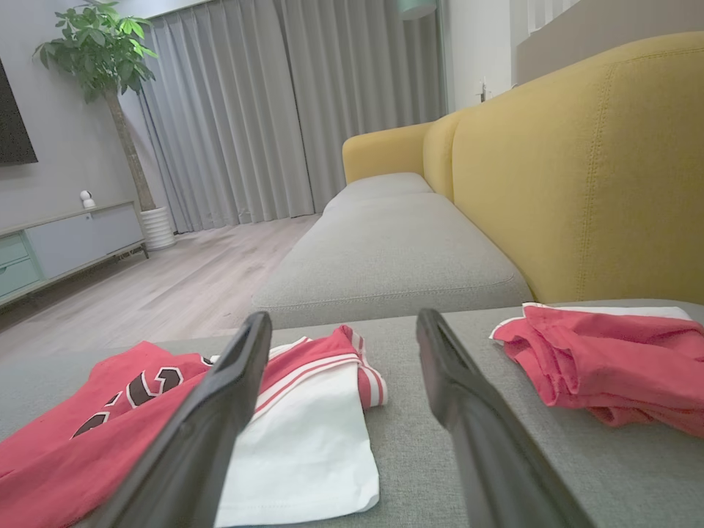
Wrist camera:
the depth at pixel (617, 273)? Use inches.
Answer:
About 21.8in
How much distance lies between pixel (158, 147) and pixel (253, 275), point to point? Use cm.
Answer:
About 276.6cm
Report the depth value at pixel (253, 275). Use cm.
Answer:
About 213.4cm
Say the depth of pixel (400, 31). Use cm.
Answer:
About 354.1cm
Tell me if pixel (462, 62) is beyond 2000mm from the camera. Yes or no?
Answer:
Yes
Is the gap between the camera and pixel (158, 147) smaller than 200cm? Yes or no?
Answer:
No
